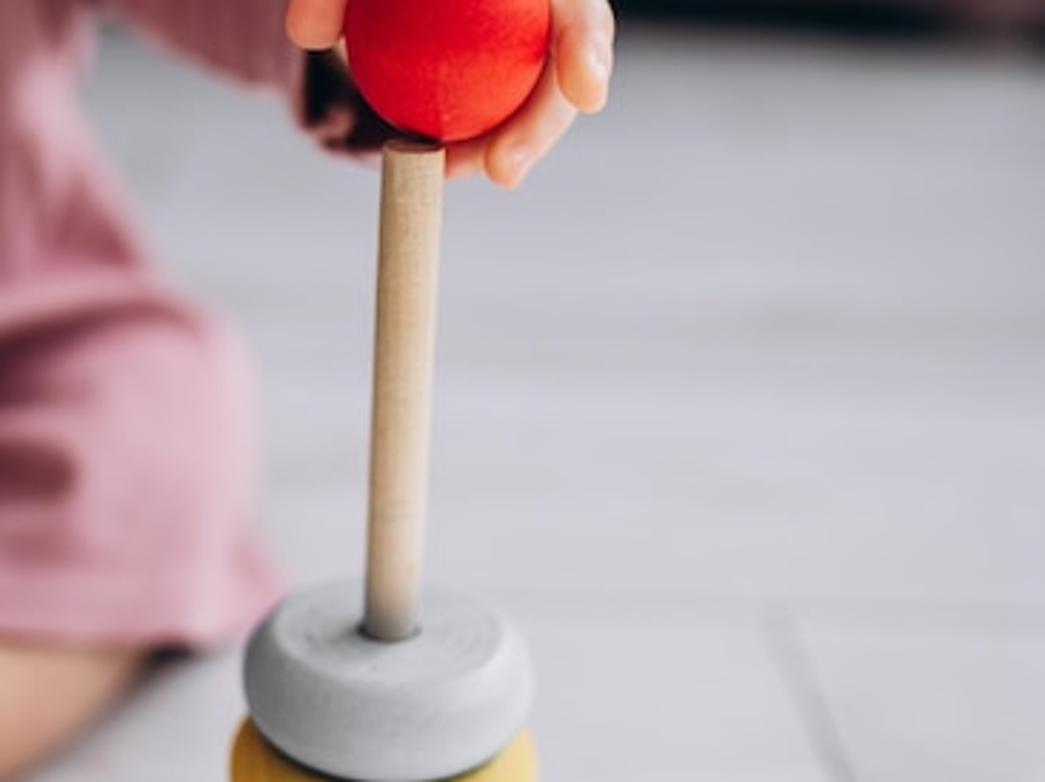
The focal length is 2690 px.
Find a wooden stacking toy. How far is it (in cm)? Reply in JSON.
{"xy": [389, 700], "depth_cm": 53.1}
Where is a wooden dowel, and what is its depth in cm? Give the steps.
Pixel: (401, 383)
Endpoints: (389, 635), (412, 138)
Size in the image = sqrt((412 - 389)^2 + (635 - 138)^2) = 498 px
Real size ≈ 9.7 cm
Depth = focal length * real size / size in the image = 2690 * 9.7 / 498 = 52.4 cm
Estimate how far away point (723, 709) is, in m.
0.724
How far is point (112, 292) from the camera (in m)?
0.754
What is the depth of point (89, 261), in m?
0.768
